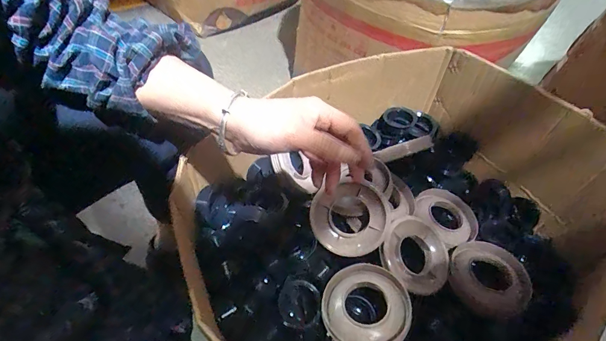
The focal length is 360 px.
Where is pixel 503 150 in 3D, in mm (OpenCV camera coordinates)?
(426, -43, 755)

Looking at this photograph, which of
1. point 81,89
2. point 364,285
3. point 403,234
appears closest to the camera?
point 81,89

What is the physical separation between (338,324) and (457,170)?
0.449m

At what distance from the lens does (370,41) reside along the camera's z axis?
804 millimetres

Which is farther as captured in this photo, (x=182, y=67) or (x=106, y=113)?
(x=106, y=113)

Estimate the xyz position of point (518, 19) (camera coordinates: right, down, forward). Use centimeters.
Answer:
(43.5, -30.5, 71.8)

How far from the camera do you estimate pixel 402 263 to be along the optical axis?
1.906ft

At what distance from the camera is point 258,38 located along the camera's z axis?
135.3 cm

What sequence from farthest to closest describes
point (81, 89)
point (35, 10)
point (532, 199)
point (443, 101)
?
point (443, 101), point (532, 199), point (81, 89), point (35, 10)

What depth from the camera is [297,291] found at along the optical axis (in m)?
0.548

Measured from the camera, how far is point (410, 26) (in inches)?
29.26

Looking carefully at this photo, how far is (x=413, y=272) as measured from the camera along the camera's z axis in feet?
1.900

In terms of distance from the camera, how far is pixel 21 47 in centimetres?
30.5

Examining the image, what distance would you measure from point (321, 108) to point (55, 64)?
249mm

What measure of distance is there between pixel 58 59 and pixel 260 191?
13.30 inches

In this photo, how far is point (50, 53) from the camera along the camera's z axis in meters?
0.323

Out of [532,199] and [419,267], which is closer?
[419,267]

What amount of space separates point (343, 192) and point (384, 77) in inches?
11.80

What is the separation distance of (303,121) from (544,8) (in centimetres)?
67.0

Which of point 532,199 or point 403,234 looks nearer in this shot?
point 403,234

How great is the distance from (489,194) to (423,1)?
416 mm

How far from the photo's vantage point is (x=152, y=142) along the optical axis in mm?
428

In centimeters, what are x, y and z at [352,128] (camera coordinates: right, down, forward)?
(4.8, -4.1, 34.6)
